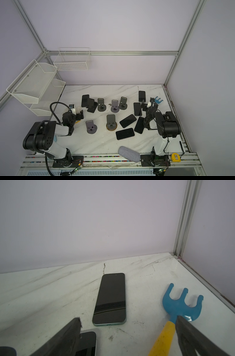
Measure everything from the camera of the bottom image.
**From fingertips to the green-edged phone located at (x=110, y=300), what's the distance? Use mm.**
152

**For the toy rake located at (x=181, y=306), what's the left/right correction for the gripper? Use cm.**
11.0 to the right

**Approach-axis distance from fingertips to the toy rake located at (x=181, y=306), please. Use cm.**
8.3

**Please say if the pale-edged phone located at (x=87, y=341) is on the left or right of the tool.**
left

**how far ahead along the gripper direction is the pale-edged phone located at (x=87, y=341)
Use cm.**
3.4

